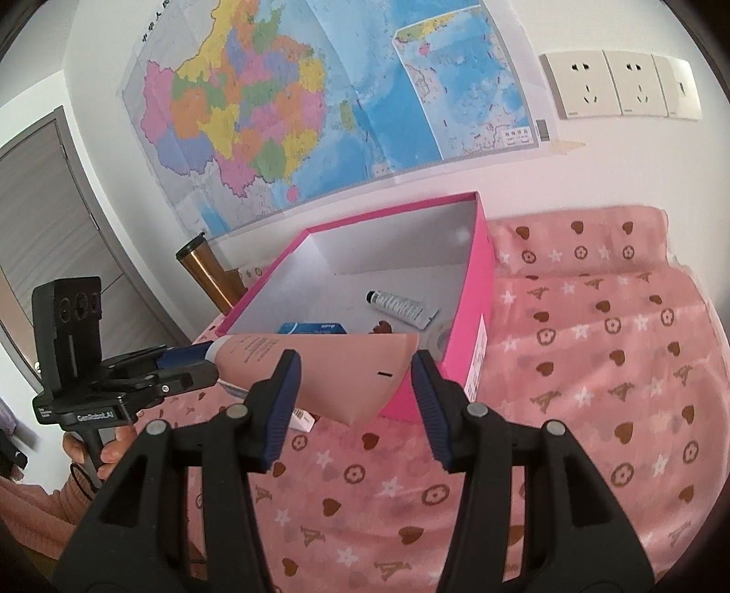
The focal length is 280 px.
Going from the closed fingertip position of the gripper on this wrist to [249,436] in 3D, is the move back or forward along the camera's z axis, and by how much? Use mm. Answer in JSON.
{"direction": "back", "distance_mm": 62}

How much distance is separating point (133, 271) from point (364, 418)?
61.77 inches

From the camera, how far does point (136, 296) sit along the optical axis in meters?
1.161

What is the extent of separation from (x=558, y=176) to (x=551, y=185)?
1.6 cm

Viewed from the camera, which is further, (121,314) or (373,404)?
(121,314)

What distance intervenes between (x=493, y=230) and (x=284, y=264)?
0.310 meters

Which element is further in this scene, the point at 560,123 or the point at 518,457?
the point at 560,123

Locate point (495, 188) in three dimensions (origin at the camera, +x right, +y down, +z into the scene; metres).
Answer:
(0.186, -0.129, 0.322)

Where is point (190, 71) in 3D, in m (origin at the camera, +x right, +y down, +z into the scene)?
(-0.339, -0.444, 0.374)

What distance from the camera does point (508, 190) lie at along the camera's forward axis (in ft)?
1.031

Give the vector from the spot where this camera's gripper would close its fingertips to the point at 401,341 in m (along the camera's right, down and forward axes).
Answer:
(0.021, -0.010, 0.002)

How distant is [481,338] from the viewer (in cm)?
23.7

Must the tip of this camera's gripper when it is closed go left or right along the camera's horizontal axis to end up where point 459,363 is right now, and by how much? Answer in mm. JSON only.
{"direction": "right", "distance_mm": 72}

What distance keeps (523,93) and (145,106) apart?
852 millimetres

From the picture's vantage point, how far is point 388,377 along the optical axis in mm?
118

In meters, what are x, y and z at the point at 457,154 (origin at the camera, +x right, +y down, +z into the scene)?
(0.133, -0.170, 0.318)

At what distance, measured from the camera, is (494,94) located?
242 mm

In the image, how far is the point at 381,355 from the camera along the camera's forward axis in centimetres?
12.7

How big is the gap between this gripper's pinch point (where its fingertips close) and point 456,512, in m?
0.154

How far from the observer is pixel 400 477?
0.194 meters

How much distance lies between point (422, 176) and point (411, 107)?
0.099 m

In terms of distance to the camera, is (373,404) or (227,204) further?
(227,204)

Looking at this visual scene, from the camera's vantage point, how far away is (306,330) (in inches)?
14.81

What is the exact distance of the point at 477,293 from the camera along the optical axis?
0.225 m

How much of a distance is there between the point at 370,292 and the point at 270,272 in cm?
15.1

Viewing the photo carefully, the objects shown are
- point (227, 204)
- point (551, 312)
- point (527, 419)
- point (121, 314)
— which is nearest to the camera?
point (527, 419)

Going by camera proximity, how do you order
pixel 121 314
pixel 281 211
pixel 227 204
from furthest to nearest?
pixel 121 314 → pixel 227 204 → pixel 281 211
